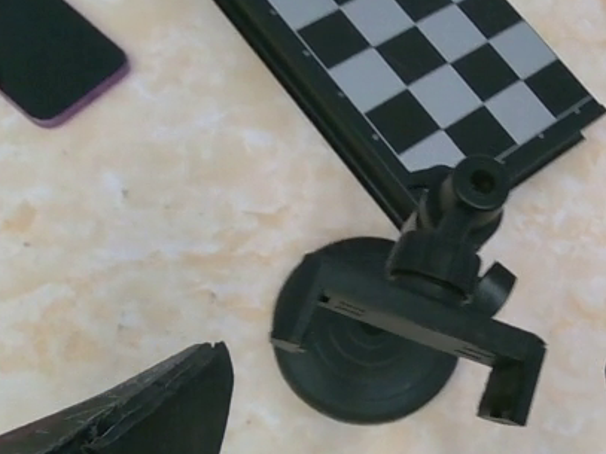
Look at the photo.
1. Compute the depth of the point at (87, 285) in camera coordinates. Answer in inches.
around 15.5 inches
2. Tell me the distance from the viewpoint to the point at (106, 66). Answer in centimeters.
around 44.1 centimeters
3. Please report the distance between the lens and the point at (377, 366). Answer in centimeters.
around 36.2 centimeters
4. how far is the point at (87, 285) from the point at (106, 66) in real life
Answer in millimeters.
around 142 millimeters
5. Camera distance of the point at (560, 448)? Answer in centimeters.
around 36.1 centimeters
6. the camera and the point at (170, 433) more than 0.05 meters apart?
yes
